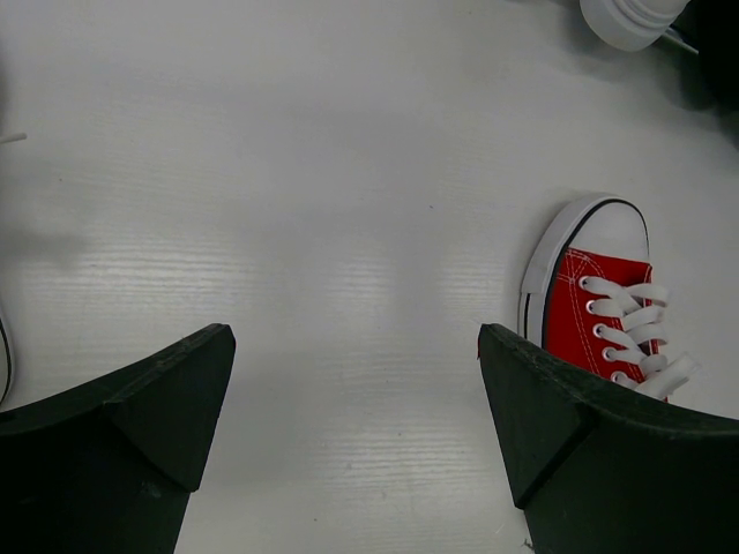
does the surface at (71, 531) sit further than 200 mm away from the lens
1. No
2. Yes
1. No
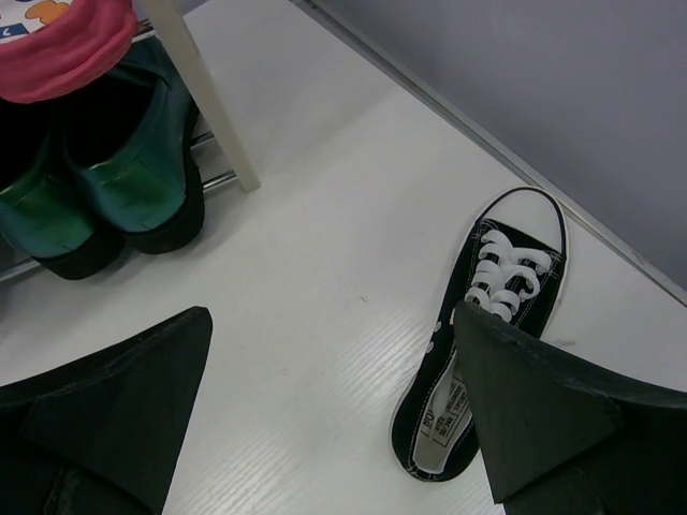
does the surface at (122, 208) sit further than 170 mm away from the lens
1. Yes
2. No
1. Yes
